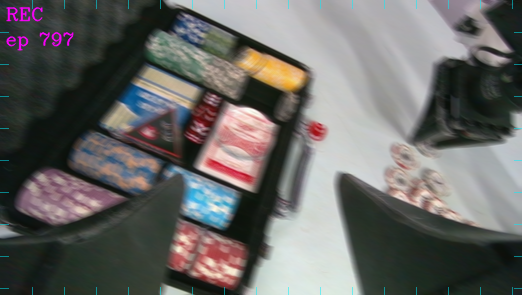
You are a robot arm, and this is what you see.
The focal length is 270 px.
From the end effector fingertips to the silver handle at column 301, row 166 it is 0.178 metres.
